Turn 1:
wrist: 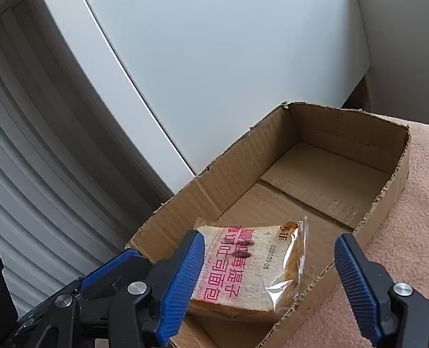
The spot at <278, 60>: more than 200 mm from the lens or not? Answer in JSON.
{"result": true}
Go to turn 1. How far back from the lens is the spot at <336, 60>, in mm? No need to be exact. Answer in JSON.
{"result_mm": 503}
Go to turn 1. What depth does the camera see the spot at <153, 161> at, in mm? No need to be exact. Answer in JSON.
{"result_mm": 295}
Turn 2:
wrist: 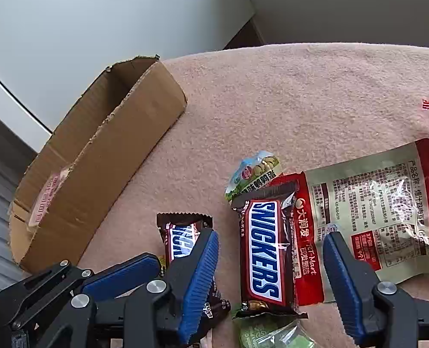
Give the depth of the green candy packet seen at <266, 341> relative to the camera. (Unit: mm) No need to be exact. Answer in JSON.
{"result_mm": 113}
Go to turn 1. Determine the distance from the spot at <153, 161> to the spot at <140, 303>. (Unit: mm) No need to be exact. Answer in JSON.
{"result_mm": 231}
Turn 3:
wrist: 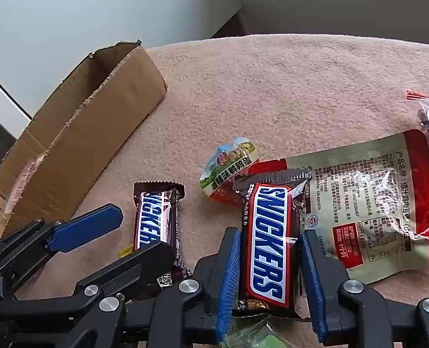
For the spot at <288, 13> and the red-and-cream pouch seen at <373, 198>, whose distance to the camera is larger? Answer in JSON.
{"result": "spot at <288, 13>"}
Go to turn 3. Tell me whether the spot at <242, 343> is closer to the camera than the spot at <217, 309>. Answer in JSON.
{"result": false}
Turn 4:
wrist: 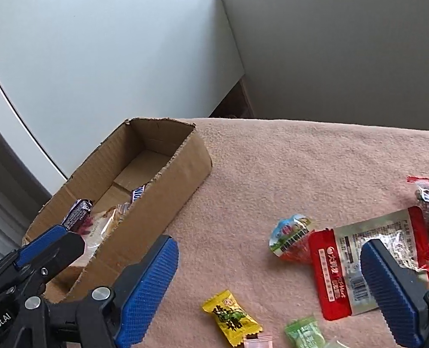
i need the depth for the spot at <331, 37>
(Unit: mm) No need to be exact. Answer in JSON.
{"result_mm": 583}
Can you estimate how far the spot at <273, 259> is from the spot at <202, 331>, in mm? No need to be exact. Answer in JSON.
{"result_mm": 91}
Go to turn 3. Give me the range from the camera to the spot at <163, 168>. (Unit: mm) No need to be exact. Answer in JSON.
{"result_mm": 209}
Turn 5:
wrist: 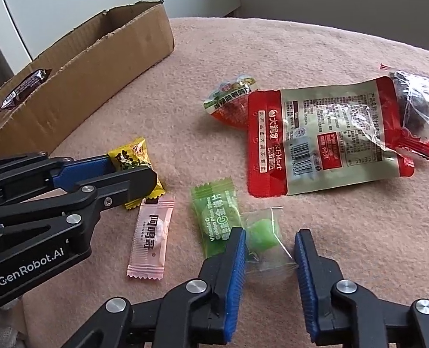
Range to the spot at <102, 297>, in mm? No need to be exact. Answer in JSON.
{"result_mm": 130}
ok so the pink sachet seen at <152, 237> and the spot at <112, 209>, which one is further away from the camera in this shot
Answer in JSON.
{"result": "spot at <112, 209>"}
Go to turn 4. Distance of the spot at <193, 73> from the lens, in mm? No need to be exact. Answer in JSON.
{"result_mm": 629}
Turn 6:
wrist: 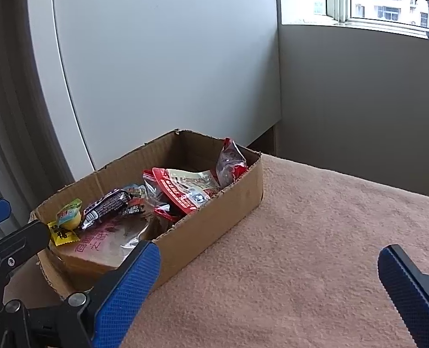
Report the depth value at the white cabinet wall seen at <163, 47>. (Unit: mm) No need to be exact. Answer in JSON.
{"result_mm": 424}
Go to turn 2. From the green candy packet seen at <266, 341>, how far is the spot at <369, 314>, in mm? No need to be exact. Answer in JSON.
{"result_mm": 71}
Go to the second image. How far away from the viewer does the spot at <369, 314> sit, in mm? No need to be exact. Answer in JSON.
{"result_mm": 60}
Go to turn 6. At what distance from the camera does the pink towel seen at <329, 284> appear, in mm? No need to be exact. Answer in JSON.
{"result_mm": 210}
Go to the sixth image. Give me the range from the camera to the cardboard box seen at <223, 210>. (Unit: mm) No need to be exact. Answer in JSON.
{"result_mm": 265}
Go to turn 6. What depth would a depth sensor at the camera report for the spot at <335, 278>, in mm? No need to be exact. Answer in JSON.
{"result_mm": 213}
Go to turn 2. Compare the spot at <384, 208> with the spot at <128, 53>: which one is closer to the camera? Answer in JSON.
{"result": "spot at <384, 208>"}
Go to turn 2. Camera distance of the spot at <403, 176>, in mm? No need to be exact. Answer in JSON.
{"result_mm": 114}
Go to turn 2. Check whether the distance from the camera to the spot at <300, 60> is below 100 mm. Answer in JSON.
{"result": false}
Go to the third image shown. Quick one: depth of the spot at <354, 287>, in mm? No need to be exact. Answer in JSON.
{"result_mm": 69}
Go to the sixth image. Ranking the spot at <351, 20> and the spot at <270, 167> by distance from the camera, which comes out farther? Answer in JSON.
{"result": "spot at <351, 20>"}
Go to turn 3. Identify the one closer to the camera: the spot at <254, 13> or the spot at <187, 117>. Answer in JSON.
{"result": "spot at <187, 117>"}
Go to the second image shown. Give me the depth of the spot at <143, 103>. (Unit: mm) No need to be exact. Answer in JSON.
{"result_mm": 242}
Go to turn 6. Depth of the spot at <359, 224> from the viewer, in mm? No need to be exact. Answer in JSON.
{"result_mm": 260}
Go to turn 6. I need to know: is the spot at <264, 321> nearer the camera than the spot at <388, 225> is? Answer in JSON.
{"result": true}
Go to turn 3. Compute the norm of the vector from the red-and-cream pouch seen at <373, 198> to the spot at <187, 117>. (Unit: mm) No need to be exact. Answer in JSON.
{"result_mm": 169}
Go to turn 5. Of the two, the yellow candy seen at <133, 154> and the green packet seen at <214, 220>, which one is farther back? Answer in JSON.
{"result": "yellow candy"}
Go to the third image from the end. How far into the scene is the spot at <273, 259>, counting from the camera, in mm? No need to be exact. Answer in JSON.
{"result_mm": 223}
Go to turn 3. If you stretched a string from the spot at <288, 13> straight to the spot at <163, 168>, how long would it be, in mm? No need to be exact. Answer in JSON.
{"result_mm": 644}
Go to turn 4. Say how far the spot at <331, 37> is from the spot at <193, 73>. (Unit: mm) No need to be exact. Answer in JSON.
{"result_mm": 375}
